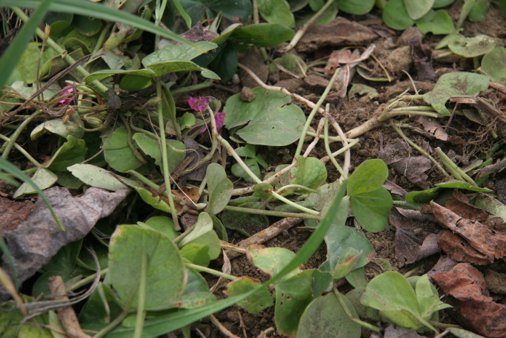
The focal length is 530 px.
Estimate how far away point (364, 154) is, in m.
0.283
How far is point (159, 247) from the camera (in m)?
0.207
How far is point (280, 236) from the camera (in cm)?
25.7
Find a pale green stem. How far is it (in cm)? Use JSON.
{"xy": [165, 156], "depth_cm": 24.8}
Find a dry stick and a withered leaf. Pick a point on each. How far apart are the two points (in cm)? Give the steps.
Dry stick: at (265, 235), depth: about 25.4 cm
Withered leaf: at (412, 238), depth: about 25.1 cm
Gap across the image: about 6.9 cm
Depth gap = 25.4 - 25.1 = 0.3 cm
Distance = sqrt(gap across the image^2 + depth gap^2) = sqrt(6.9^2 + 0.3^2) = 6.9 cm
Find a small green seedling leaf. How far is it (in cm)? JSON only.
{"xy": [156, 268], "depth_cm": 20.7}
